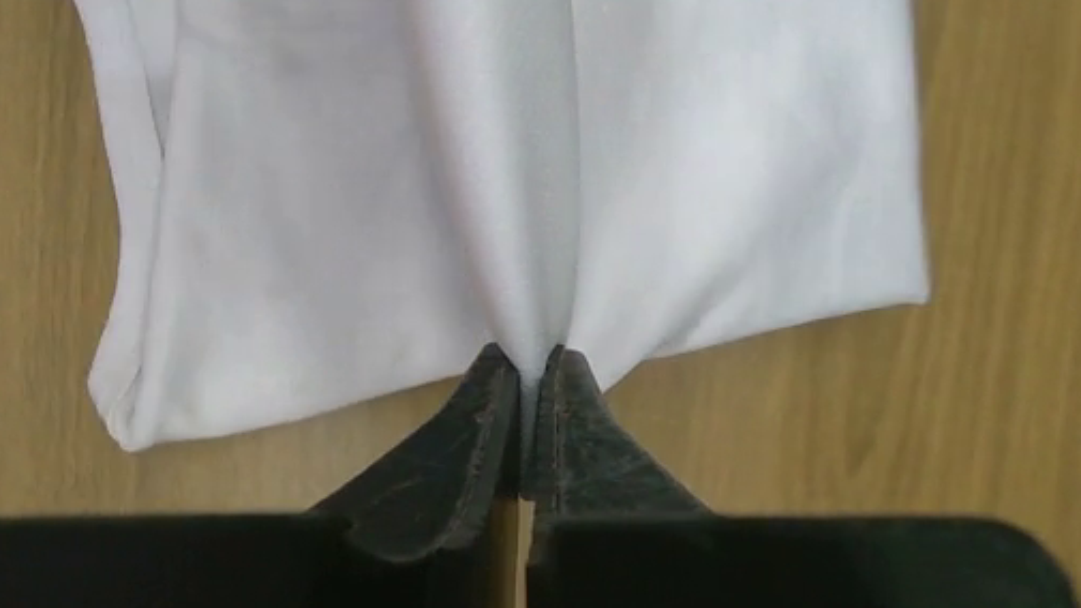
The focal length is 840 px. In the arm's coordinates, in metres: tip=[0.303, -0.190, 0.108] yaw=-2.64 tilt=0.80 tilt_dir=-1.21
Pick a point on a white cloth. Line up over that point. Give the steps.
White cloth: at (345, 135)
Going straight down, the gripper lands at: (504, 296)
Offset right in the picture ~ -0.041 m
Offset up in the picture ~ 0.044 m
Picture right, in the arm's axes = (cos(yaw), sin(yaw)) = (cos(-2.64), sin(-2.64)) = (-0.877, -0.481)
Picture up, in the arm's axes = (-sin(yaw), cos(yaw)) = (0.481, -0.877)
Move = offset right * picture right + offset up * picture up = -0.041 * (-0.877, -0.481) + 0.044 * (0.481, -0.877) = (0.057, -0.019) m
Target = tip + move = (0.303, -0.190) + (0.057, -0.019) = (0.360, -0.209) m
Distance to move = sqrt(0.057**2 + (-0.019)**2) = 0.060 m
Lined up before moving (within 0.02 m)? 0.060 >= 0.02, so no
